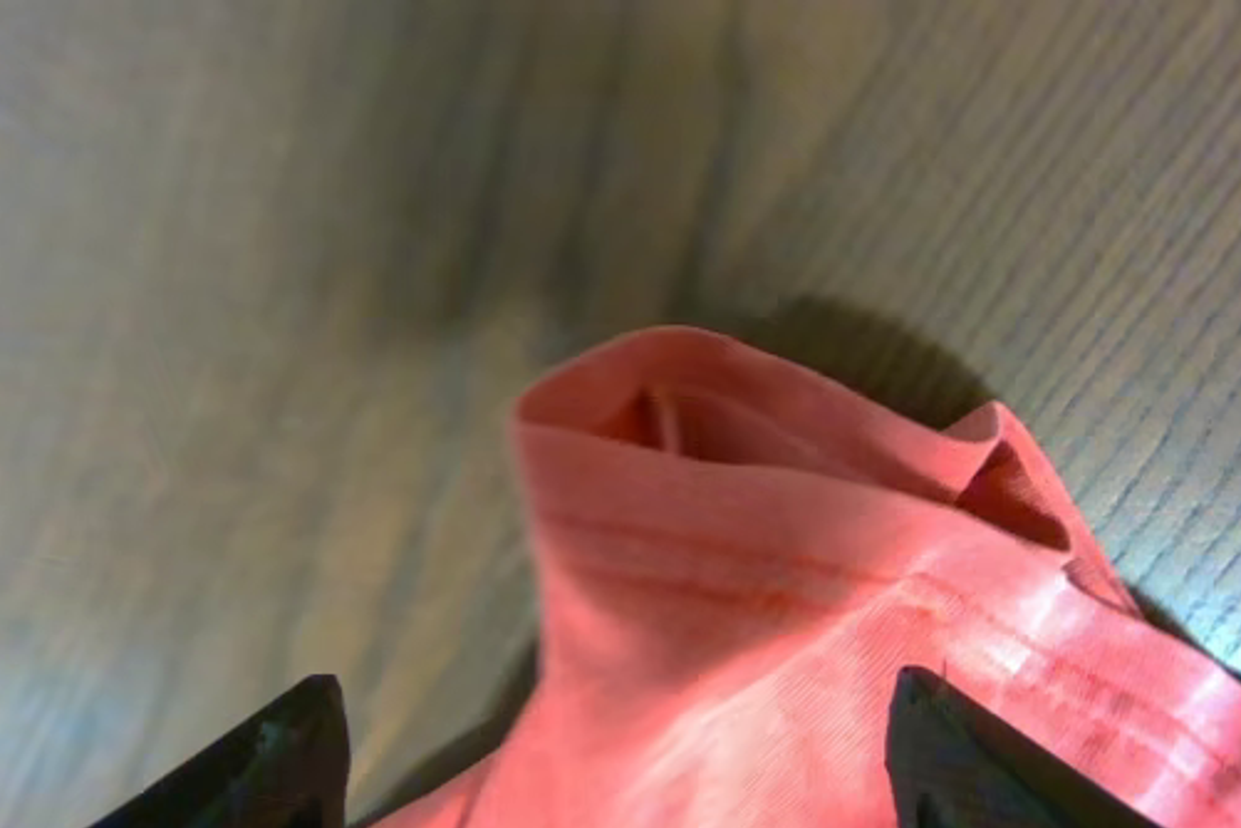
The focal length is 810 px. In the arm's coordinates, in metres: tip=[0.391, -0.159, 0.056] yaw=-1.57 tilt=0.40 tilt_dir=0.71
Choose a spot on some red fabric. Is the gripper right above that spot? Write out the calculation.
Red fabric: pixel (793, 544)
Where the gripper would land: (696, 588)
Gap right in the picture ≈ 0.018 m
Gap up in the picture ≈ 0.010 m
Picture right, in the arm's axes = (cos(yaw), sin(yaw)) = (cos(-1.57), sin(-1.57)) = (0.001, -1.000)
Picture up, in the arm's axes = (-sin(yaw), cos(yaw)) = (1.000, 0.001)
Move = gap right × picture right + gap up × picture up = 0.018 × (0.001, -1.000) + 0.010 × (1.000, 0.001) = (0.010, -0.018) m
Target = tip + move = (0.391, -0.159) + (0.010, -0.018) = (0.401, -0.177) m
Distance to move = √(0.010² + (-0.018)²) = 0.021 m
Lined up (within 0.02 m)? 0.021 ≥ 0.02, so no
